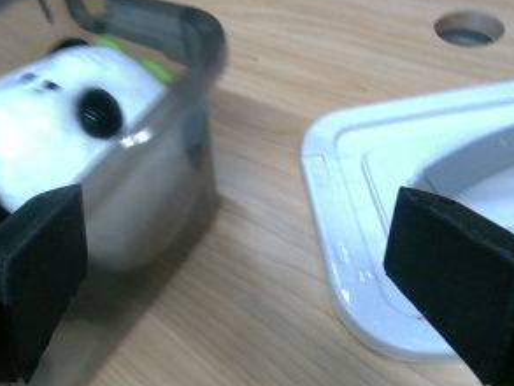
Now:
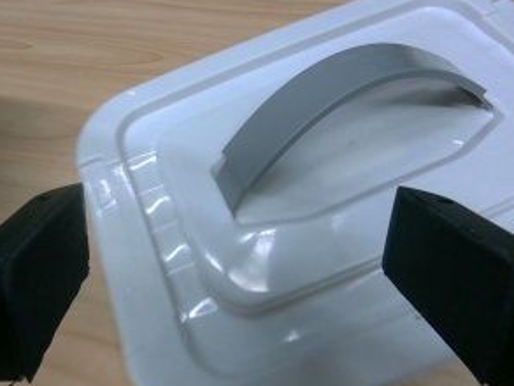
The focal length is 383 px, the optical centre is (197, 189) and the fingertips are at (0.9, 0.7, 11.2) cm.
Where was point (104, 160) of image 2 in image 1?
[324, 157]
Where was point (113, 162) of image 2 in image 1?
[331, 160]
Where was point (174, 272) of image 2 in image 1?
[370, 244]
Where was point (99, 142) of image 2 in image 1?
[320, 144]
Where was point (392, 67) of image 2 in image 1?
out of view
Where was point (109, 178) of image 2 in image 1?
[327, 170]
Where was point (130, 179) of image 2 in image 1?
[342, 175]
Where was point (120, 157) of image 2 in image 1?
[335, 157]
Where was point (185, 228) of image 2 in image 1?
[382, 216]
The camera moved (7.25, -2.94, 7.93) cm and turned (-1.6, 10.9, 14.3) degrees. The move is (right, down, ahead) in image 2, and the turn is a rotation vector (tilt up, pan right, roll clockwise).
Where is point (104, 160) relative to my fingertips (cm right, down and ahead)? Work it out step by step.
Same point in image 1: (324, 157)
Lens distortion: small
Corrected for the turn = (324, 157) rotated by (1.6, -10.9, -14.3) degrees = (236, 127)
Shift in x = 236 - 104 = 132 px
Pixels from centre = 236 - 197 = 39 px
Depth = (focal length * move right - pixels from centre * move ahead) / shift = (383 * 7.25 - 39 * 7.93) / 132 = (2776.75 - 309.27) / 132 = 2467.48 / 132 = 18.7 cm
Right of the camera = (x - centre x) * depth / focal length = (104 - 197) * 18.7 / 383 = -4.5 cm
Down from the camera = (y - centre y) * depth / focal length = (160 - 189) * 18.7 / 383 = -1.4 cm
Offset = (right, down, depth) - fingertips = (-4.5, -1.4, 18.7) - (0.9, 0.7, 11.2) = (-5.4, -2.1, 7.5) cm
If I closed now, would that point be between the fingertips? no
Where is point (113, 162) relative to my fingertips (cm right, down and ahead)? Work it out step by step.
Same point in image 1: (331, 160)
Lens distortion: small
Corrected for the turn = (331, 160) rotated by (1.6, -10.9, -14.3) degrees = (243, 129)
Shift in x = 243 - 113 = 130 px
Pixels from centre = 243 - 197 = 46 px
Depth = (focal length * move right - pixels from centre * move ahead) / shift = (383 * 7.25 - 46 * 7.93) / 130 = (2776.75 - 364.78) / 130 = 2411.97 / 130 = 18.6 cm
Right of the camera = (x - centre x) * depth / focal length = (113 - 197) * 18.6 / 383 = -4.1 cm
Down from the camera = (y - centre y) * depth / focal length = (162 - 189) * 18.6 / 383 = -1.3 cm
Offset = (right, down, depth) - fingertips = (-4.1, -1.3, 18.6) - (0.9, 0.7, 11.2) = (-5.0, -2.0, 7.4) cm
If I closed now, would that point be between the fingertips? no
